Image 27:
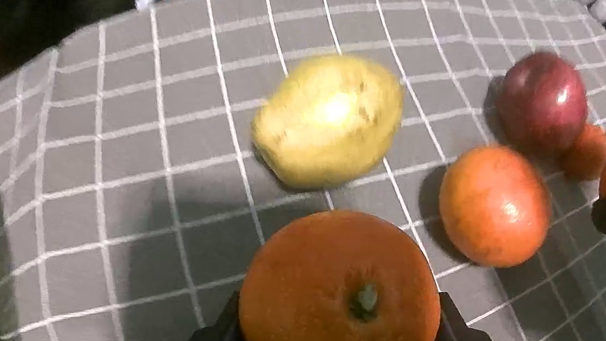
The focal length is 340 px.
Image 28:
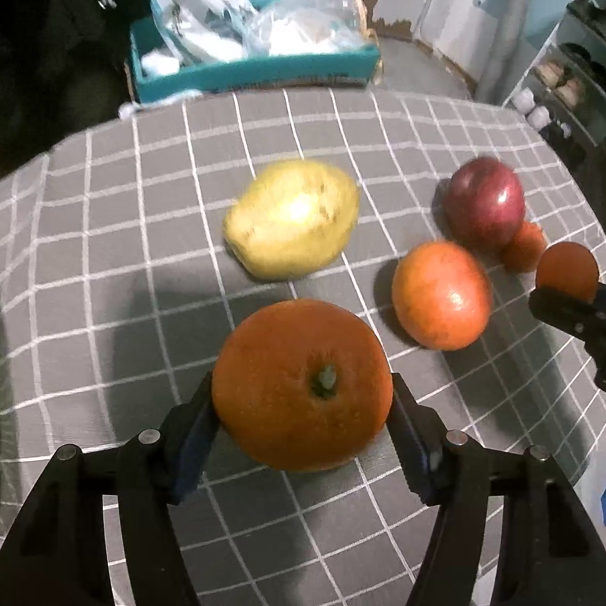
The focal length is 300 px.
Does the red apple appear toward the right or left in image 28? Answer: right
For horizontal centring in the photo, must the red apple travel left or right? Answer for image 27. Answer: left
